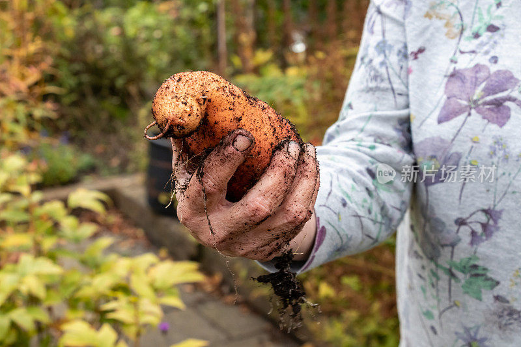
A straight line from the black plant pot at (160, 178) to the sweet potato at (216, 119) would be 1199 mm long.
